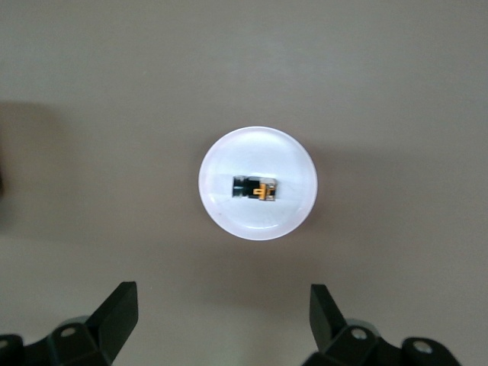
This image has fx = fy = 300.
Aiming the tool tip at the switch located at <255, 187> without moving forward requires 1.1 inches to the right and 0.9 inches up.
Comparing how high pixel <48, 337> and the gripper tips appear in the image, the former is lower.
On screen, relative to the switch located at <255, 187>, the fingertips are lower.
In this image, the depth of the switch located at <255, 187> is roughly 17.6 inches.
